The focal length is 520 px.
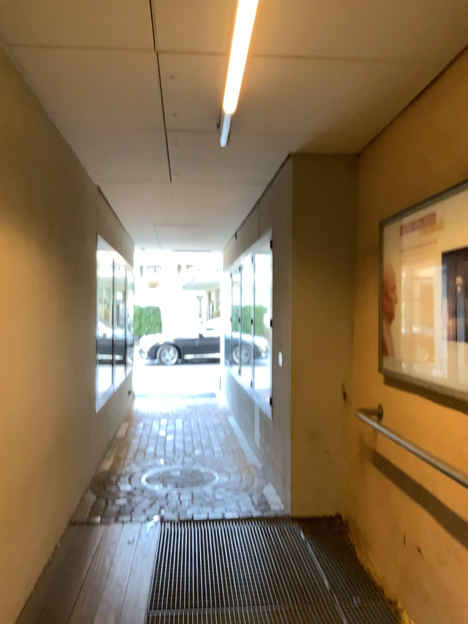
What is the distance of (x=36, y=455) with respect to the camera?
2.78 m

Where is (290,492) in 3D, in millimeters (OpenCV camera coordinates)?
(401, 1326, 3805)

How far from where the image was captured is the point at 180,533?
341 cm

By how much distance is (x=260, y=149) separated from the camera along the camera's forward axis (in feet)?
11.5

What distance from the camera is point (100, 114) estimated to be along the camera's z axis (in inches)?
116

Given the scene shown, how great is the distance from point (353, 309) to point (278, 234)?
916mm

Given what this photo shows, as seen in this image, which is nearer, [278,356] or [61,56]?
[61,56]

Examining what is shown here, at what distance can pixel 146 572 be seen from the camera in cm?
291

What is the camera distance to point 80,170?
391cm

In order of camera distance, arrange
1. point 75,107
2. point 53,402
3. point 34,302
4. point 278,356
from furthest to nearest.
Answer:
point 278,356 → point 53,402 → point 75,107 → point 34,302

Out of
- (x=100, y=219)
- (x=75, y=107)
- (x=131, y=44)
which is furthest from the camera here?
(x=100, y=219)

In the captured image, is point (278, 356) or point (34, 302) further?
point (278, 356)

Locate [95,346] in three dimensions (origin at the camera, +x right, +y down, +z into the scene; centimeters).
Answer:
(-124, 32, 462)

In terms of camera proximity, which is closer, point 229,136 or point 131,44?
point 131,44

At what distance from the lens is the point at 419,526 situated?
8.16 feet

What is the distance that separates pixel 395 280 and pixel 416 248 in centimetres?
33

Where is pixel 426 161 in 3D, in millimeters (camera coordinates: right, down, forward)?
(957, -746, 2613)

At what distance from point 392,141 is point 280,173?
3.53 ft

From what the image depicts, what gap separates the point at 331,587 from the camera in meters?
2.78

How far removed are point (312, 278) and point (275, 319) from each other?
656mm

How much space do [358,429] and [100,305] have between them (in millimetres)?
2621

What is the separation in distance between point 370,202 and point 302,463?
6.20ft

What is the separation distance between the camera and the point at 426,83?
2.55 metres
